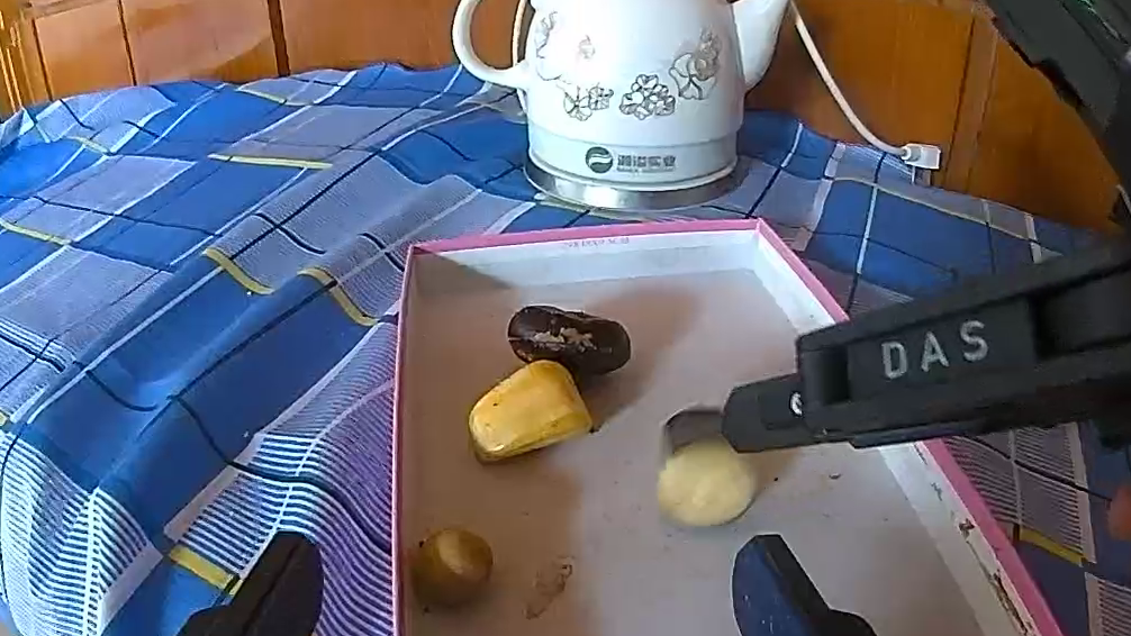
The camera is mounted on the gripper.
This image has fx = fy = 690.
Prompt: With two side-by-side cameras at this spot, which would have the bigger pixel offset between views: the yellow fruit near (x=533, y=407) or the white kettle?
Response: the yellow fruit

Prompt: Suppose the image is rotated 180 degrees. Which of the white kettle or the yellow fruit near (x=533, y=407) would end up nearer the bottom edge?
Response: the white kettle

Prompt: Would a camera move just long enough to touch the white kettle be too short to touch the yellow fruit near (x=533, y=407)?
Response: no

